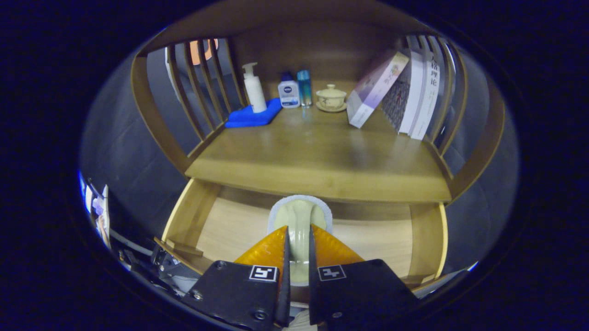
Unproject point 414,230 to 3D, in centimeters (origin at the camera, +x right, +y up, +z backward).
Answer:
(24.3, -15.0, -20.6)

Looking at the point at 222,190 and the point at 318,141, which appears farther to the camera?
the point at 222,190

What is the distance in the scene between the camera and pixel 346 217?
0.273 meters

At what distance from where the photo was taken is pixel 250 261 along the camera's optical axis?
74 mm

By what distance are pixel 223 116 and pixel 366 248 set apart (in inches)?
20.05

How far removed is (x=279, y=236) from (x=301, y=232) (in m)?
0.024

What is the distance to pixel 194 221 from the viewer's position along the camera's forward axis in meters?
0.253

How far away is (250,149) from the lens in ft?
0.939

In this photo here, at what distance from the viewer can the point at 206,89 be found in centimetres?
27.7

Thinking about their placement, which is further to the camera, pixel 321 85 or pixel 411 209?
pixel 321 85

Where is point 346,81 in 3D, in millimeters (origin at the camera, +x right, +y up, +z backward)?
(138, 285, -338)

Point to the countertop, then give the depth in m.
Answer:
[322, 156], 0.250 m

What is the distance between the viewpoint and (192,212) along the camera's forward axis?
0.251 meters

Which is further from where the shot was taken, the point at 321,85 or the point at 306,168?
the point at 321,85

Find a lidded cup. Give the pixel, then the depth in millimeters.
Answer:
[330,98], 325 millimeters

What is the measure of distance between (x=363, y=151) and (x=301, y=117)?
0.645ft

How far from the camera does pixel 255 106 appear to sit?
0.376 metres

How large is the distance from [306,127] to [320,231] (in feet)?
0.875

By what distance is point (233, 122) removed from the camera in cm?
36.1

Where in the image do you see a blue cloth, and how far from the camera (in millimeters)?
(251, 117), 352 millimeters
